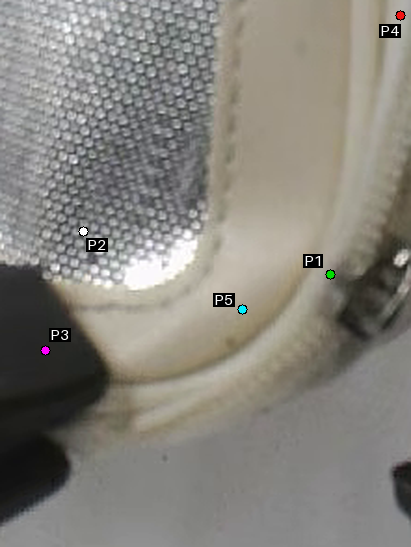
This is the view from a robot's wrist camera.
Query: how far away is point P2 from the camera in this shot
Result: 10.6 centimetres
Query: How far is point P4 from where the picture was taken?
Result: 9.4 centimetres
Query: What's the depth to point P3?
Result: 9.4 centimetres
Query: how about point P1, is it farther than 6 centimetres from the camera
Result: yes
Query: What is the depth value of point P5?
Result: 9.9 centimetres
